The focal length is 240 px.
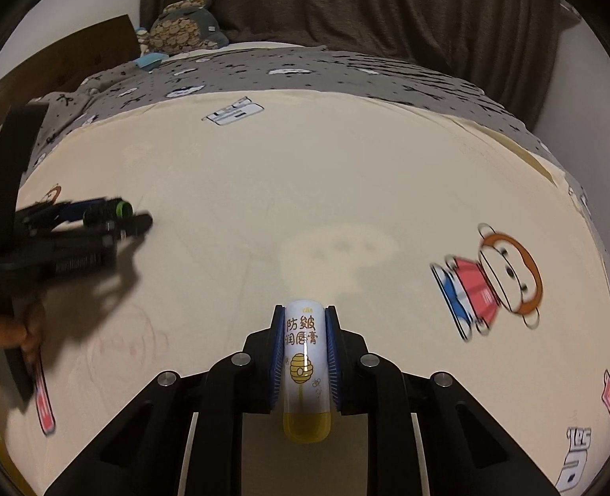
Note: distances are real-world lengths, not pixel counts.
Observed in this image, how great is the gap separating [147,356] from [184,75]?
760 mm

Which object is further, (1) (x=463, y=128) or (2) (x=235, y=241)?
(1) (x=463, y=128)

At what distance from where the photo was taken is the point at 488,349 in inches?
4.30

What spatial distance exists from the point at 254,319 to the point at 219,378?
0.062 m

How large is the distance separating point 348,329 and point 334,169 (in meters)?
0.136

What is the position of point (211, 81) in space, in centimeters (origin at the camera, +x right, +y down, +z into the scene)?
(-20.1, -36.6, 41.4)

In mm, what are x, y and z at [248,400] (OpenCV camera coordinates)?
(-17, 45, 61)

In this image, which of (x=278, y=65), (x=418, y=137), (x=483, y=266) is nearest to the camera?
(x=483, y=266)

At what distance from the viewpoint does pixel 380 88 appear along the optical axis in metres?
0.363

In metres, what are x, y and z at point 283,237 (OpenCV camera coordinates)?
(-0.014, -0.007, 0.158)

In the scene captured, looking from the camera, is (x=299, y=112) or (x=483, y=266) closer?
(x=483, y=266)

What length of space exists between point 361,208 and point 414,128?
0.181 metres

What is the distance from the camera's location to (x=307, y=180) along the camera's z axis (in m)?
0.194

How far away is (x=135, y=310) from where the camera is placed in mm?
123

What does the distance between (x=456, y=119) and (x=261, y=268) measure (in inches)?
15.07

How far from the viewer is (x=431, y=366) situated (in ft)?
0.352

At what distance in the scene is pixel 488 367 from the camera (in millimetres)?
102

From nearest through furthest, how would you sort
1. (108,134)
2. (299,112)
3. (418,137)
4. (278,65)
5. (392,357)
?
(392,357)
(418,137)
(299,112)
(108,134)
(278,65)

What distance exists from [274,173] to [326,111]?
14.7 cm

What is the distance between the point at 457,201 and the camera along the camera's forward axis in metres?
0.185

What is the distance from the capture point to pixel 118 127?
1.040 feet

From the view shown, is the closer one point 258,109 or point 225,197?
point 225,197

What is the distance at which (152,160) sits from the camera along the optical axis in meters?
0.225
